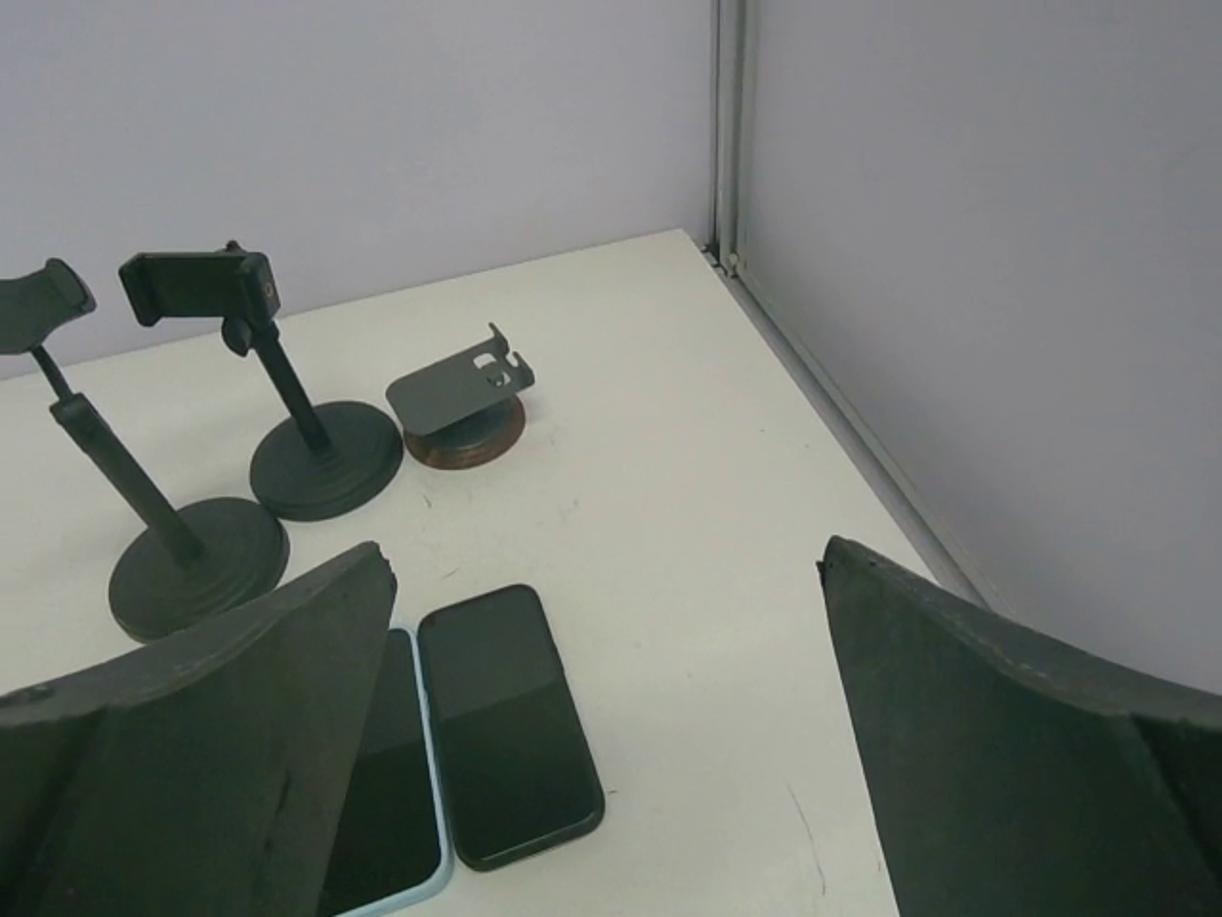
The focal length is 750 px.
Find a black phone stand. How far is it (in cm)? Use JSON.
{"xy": [329, 459], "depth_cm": 53.9}
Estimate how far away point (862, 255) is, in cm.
54.1
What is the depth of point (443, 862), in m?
0.348
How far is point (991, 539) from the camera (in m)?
0.474
